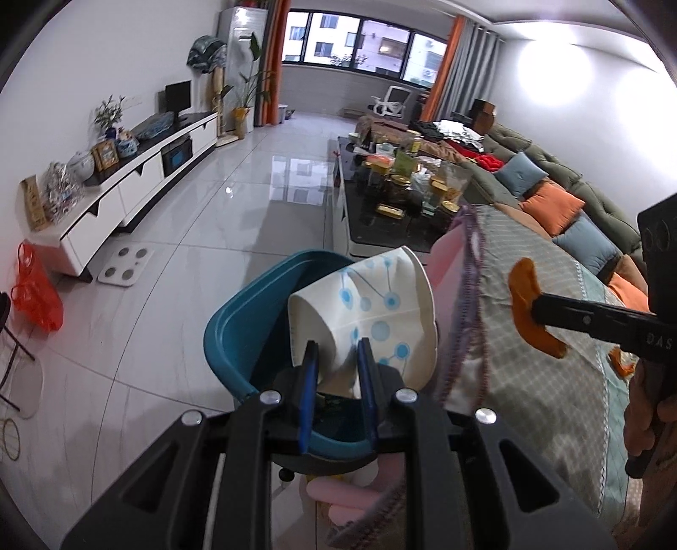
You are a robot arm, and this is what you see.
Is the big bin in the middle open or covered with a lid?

Open, no lid

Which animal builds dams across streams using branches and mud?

The beaver

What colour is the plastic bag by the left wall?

Red

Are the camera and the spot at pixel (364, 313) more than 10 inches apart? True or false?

False

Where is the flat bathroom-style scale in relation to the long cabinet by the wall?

It is on the floor next to the cabinet.

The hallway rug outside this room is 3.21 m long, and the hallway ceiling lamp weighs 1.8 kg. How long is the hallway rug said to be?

The hallway rug is 3.21 m long.

